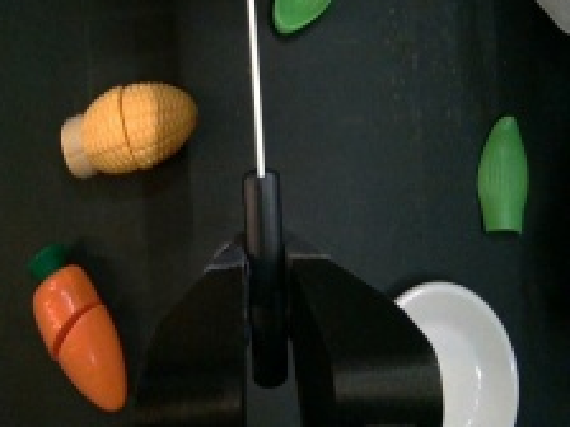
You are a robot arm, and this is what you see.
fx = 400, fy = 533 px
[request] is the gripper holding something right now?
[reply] Yes, it's holding a black handle with a thin metal piece sticking out.
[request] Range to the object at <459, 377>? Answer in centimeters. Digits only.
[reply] 24.8
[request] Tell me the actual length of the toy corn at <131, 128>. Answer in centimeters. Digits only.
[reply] 7.7
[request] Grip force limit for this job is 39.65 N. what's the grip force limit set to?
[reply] 39.65 N
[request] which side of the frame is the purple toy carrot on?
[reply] The toy carrot is on the left, but it's orange, not purple.
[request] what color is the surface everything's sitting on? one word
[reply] Black
